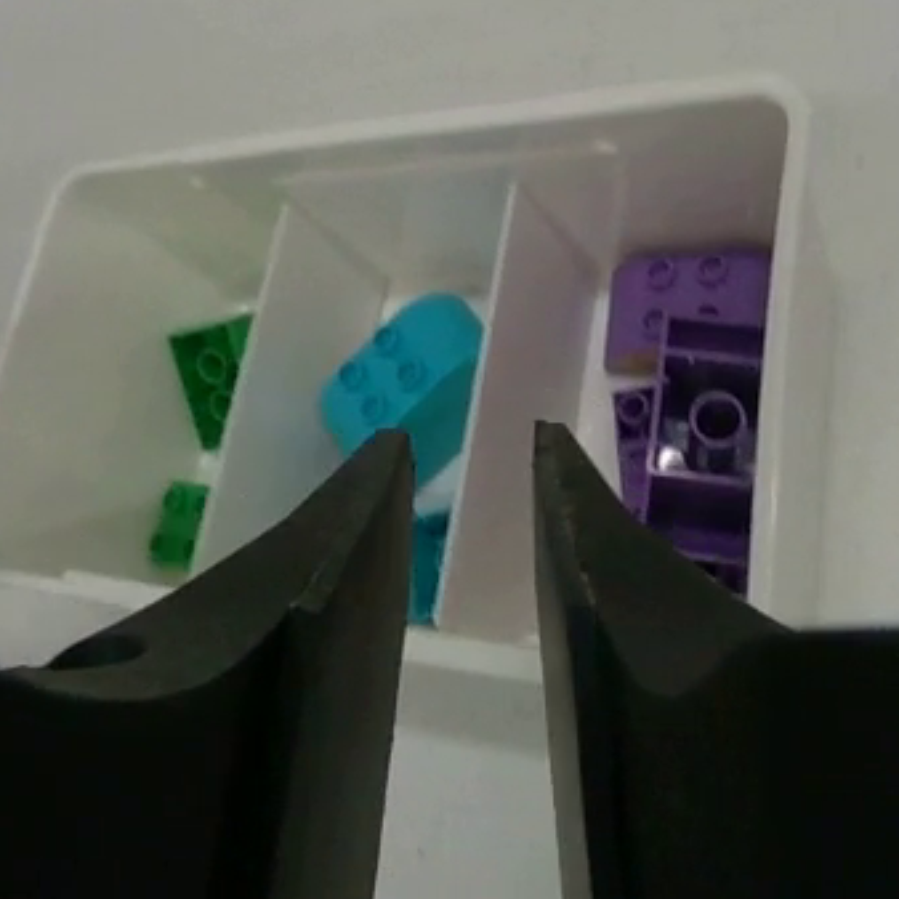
(1) Which of the green lego located at (163,551) or the purple brick located at (719,285) sits with a smaller gap to the image's upper border?
Solution: the purple brick
(2) Of the purple brick located at (719,285) or the green lego located at (163,551), which would a left-moving sweep hit last?
Solution: the green lego
(3) In the camera's view, shifting the gripper which way, left or right, would narrow the sideways gap to the purple brick located at (719,285)?
Solution: right
(4) Sweeping a ruler's edge top-to-bottom across the picture, which object does it meet first, the purple brick located at (719,285) or the green lego located at (163,551)?
Solution: the purple brick
